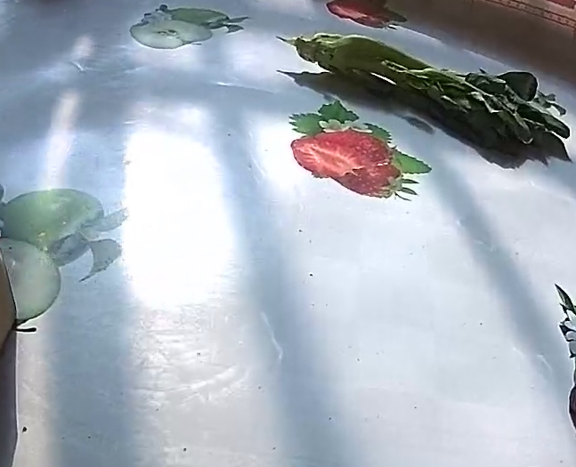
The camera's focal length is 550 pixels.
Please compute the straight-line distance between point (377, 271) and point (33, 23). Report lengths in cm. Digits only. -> 34.1
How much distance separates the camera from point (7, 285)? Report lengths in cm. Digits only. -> 16.7
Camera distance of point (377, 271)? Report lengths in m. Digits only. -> 0.224
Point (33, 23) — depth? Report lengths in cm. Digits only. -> 37.8
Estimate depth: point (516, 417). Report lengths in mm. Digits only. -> 179
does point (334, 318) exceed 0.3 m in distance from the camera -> No
